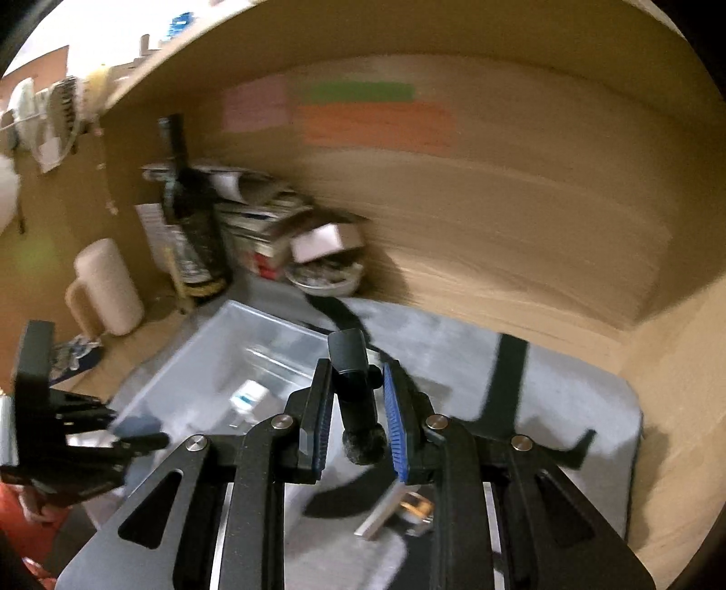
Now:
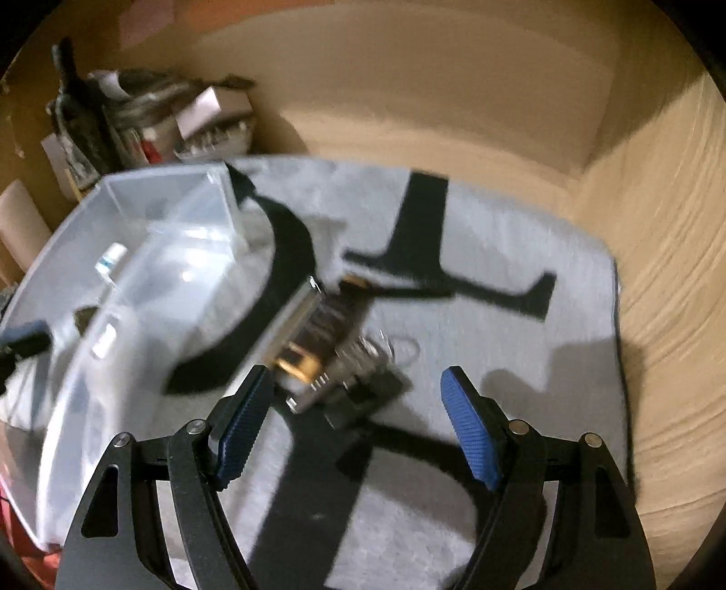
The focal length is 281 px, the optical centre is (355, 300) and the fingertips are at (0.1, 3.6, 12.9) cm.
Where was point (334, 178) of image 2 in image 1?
[438, 336]
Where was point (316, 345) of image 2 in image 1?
[430, 493]
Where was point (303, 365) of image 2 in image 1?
[420, 506]
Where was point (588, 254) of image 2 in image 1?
[624, 412]
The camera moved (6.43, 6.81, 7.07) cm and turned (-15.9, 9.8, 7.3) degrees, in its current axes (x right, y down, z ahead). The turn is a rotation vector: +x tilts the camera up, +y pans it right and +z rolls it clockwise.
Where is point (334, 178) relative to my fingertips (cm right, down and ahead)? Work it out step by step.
Match in image 1: (438, 336)
Lens distortion: too large to triangulate
Estimated depth ~ 27.1 cm
Right of the camera ~ -2.2 cm
Down from the camera ~ -12.7 cm
Offset = (right, down, depth) - fingertips = (-2.2, -12.7, 27.1) - (0.1, 3.6, 12.9) = (-2.3, -16.3, 14.2) cm
Between the fingers? no
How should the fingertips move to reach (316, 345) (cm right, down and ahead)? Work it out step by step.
Match in image 1: (430, 493)
Lens distortion: too large to triangulate
Estimated depth ~ 15.8 cm
Right of the camera = (x - centre x) * depth / focal length = (316 - 355) * 15.8 / 281 = -2.2 cm
Down from the camera = (y - centre y) * depth / focal length = (345 - 300) * 15.8 / 281 = 2.5 cm
Offset = (right, down, depth) - fingertips = (-2.2, 2.5, 15.8) - (0.1, 3.6, 12.9) = (-2.3, -1.1, 2.9) cm
Between the fingers? no
